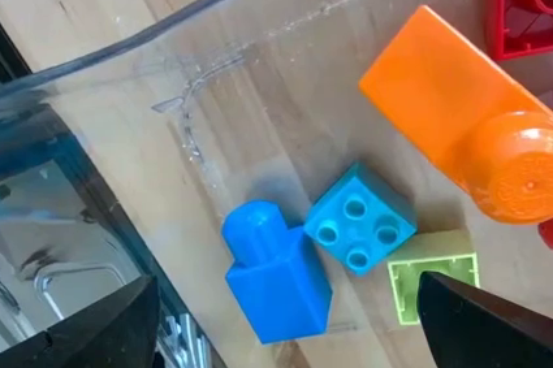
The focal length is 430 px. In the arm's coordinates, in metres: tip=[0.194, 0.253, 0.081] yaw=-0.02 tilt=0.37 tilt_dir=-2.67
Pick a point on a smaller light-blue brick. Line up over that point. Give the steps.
Smaller light-blue brick: pixel (361, 223)
Going straight down, the gripper lands at: (343, 192)
Gap right in the picture ≈ 0.008 m
Gap up in the picture ≈ -0.012 m
Picture right, in the arm's axes = (cos(yaw), sin(yaw)) = (cos(-0.02), sin(-0.02)) = (1.000, -0.020)
Picture up, in the arm's axes = (-sin(yaw), cos(yaw)) = (0.020, 1.000)
Move = gap right × picture right + gap up × picture up = 0.008 × (1.000, -0.020) + (-0.012) × (0.020, 1.000) = (0.008, -0.012) m
Target = tip + move = (0.194, 0.253) + (0.008, -0.012) = (0.202, 0.241) m
Length of the move = √(0.008² + (-0.012)²) = 0.014 m
Lined up already (within 0.02 m)? 0.014 < 0.02, so yes
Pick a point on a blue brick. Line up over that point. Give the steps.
Blue brick: pixel (277, 280)
Going straight down, the gripper lands at: (343, 192)
Gap right in the picture ≈ -0.021 m
Gap up in the picture ≈ -0.038 m
Picture right, in the arm's axes = (cos(yaw), sin(yaw)) = (cos(-0.02), sin(-0.02)) = (1.000, -0.020)
Picture up, in the arm's axes = (-sin(yaw), cos(yaw)) = (0.020, 1.000)
Move = gap right × picture right + gap up × picture up = -0.021 × (1.000, -0.020) + (-0.038) × (0.020, 1.000) = (-0.022, -0.038) m
Target = tip + move = (0.194, 0.253) + (-0.022, -0.038) = (0.172, 0.215) m
Length of the move = √((-0.022)² + (-0.038)²) = 0.044 m
Lined up already (within 0.02 m)? 0.044 ≥ 0.02, so no
